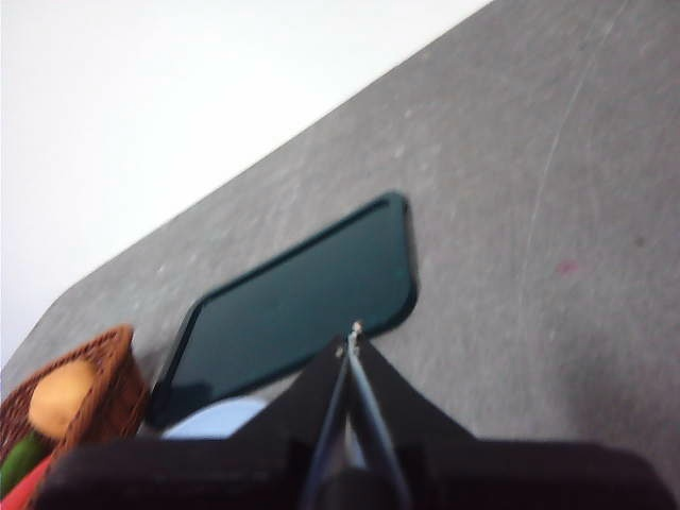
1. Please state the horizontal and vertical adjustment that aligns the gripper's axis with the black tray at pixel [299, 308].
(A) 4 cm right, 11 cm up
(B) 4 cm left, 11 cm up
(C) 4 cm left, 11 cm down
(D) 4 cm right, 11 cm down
C
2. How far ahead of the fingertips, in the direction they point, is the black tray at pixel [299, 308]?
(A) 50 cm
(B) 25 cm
B
